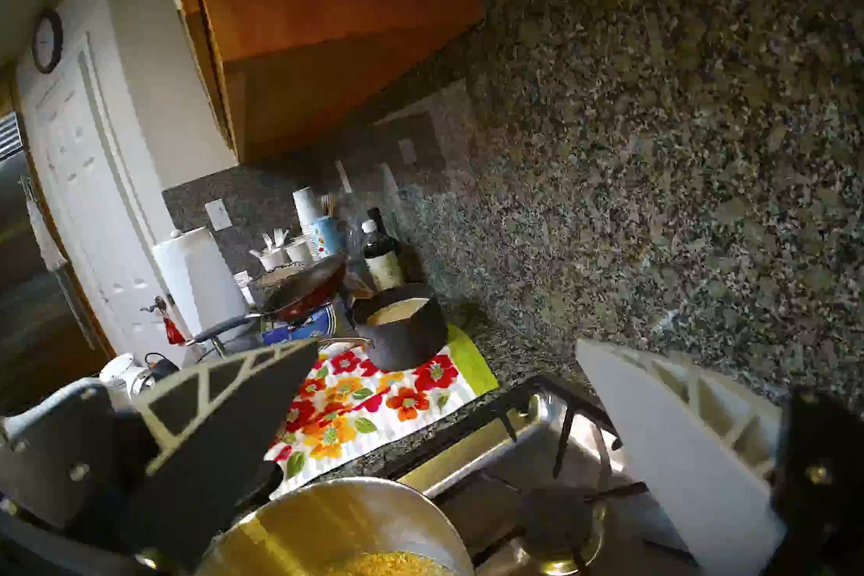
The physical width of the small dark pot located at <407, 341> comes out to 0.128 metres.
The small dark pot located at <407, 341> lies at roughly 0.590 metres from the camera.
